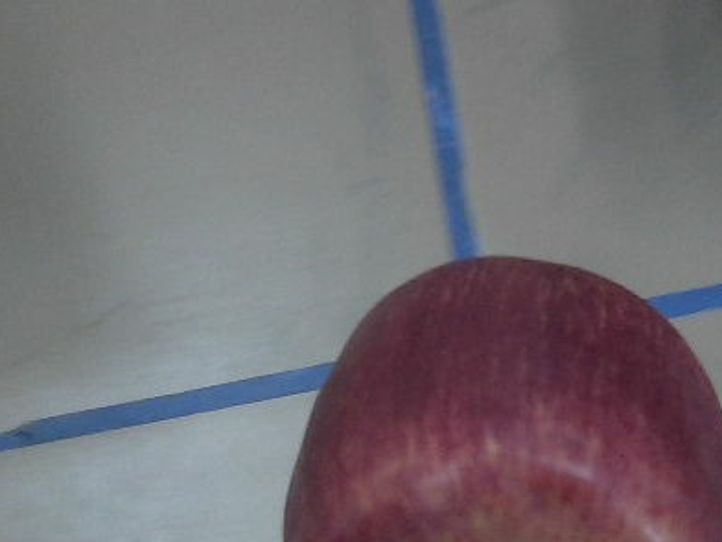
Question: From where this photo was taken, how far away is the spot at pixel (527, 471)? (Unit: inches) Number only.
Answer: 4.8

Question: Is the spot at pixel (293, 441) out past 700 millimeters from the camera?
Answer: No.

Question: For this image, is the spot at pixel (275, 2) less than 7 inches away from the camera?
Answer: No.

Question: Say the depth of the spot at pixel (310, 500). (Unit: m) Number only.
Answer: 0.138

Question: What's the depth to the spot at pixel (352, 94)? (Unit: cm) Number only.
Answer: 29.4

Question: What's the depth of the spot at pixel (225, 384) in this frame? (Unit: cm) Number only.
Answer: 32.5

